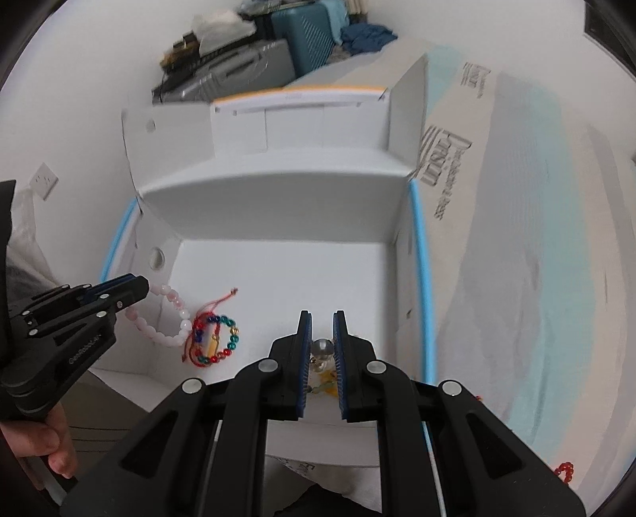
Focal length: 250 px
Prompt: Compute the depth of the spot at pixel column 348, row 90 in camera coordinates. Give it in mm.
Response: Looks like 352 mm.

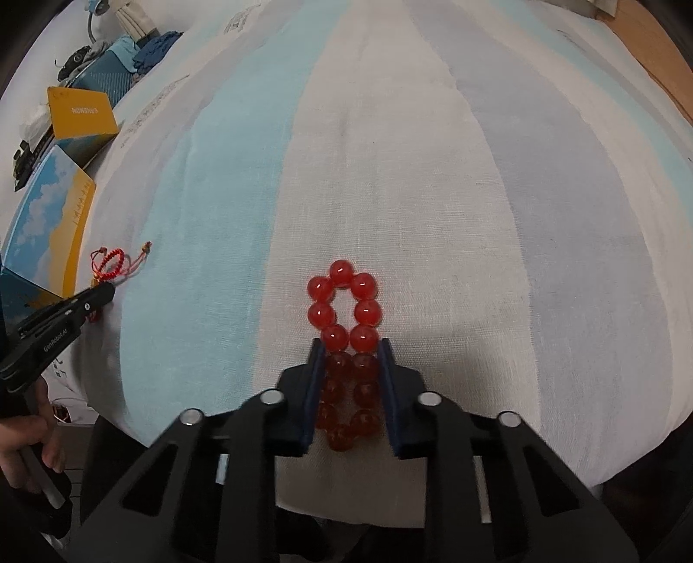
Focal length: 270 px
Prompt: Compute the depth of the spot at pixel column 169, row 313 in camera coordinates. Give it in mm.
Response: Looks like 150 mm.

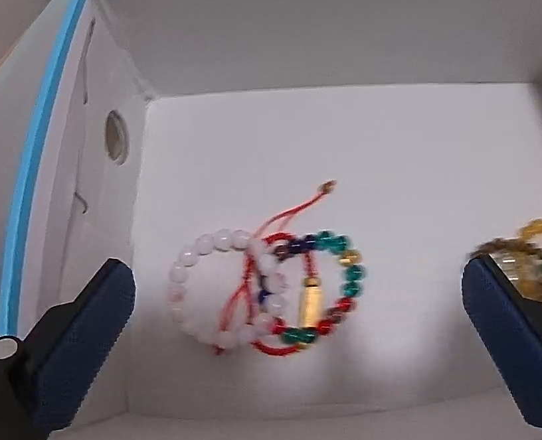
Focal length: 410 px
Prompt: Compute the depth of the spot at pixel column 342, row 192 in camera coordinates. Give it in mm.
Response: Looks like 256 mm.

